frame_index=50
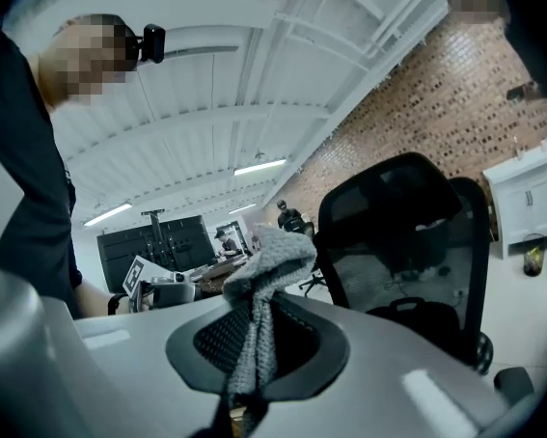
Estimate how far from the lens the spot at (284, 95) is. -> Approximately 181 cm
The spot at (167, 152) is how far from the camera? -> Approximately 186 cm
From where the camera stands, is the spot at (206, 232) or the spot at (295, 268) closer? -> The spot at (295, 268)
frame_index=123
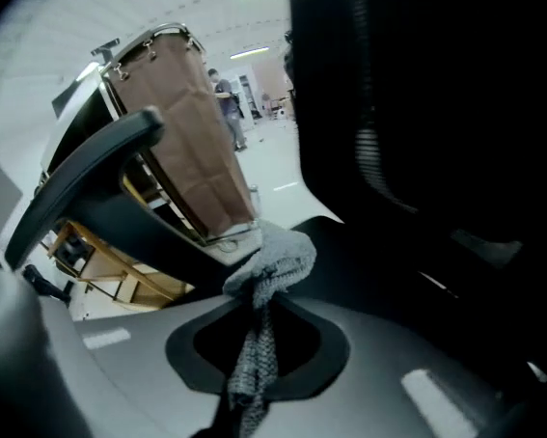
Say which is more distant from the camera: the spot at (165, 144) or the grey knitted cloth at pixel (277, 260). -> The spot at (165, 144)
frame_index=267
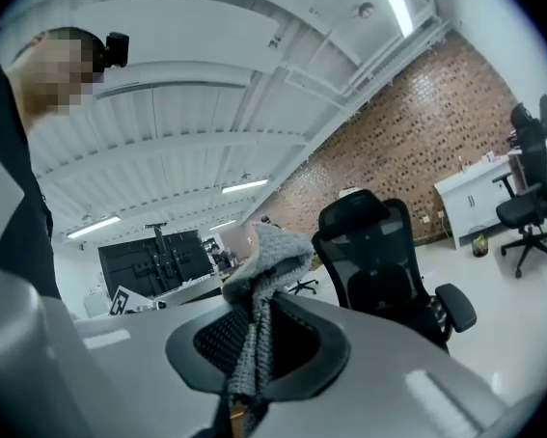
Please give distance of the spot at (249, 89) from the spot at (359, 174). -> Approximately 224 cm
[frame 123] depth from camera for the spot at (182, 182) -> Approximately 51 cm
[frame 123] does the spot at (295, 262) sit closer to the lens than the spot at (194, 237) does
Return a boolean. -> True
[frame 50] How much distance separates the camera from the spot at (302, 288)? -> Approximately 242 cm
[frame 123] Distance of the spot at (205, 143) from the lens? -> Approximately 46 cm
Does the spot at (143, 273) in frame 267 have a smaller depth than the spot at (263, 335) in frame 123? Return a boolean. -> False
